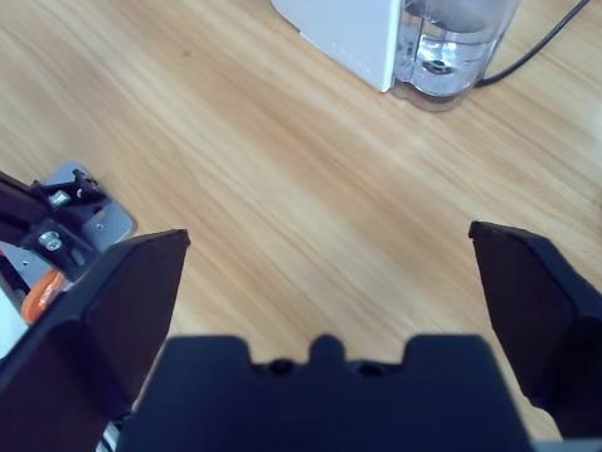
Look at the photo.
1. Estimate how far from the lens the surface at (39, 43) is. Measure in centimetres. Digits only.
48.5
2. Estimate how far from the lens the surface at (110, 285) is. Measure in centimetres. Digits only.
8.3
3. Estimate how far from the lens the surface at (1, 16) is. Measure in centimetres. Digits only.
51.2
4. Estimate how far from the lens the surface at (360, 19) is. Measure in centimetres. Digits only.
33.6
